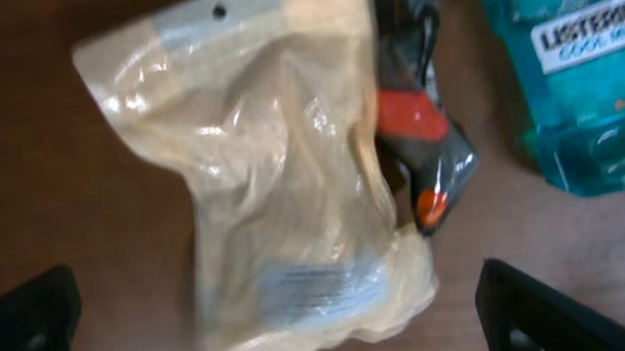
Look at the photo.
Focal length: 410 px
When passing the teal Listerine bottle at column 570, row 3 over to the pale pouch at column 231, row 81, does the object travel leftward in the photo?
yes

If we keep only the pixel columns to the left of the pale pouch at column 231, row 81's center, is the teal Listerine bottle at column 570, row 3's center kept?
no

